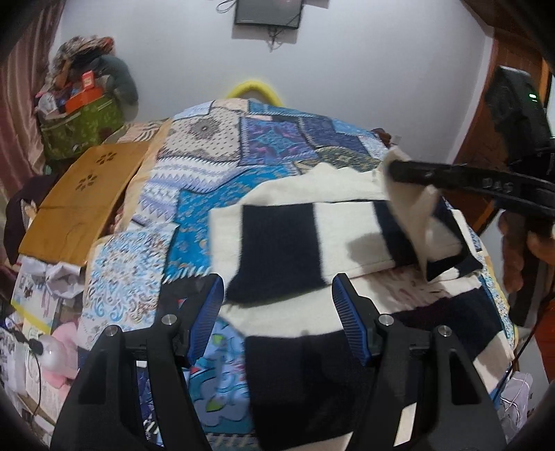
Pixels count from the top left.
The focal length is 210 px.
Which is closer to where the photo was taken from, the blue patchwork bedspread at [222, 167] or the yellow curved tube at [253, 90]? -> The blue patchwork bedspread.
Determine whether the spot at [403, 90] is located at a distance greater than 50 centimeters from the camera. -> Yes.
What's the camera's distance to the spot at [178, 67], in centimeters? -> 102.0 centimeters.
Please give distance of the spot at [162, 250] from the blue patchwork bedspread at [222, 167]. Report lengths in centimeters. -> 29.8 centimeters.
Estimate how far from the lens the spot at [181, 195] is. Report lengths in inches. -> 16.6 inches.
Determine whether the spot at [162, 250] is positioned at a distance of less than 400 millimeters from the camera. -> Yes.
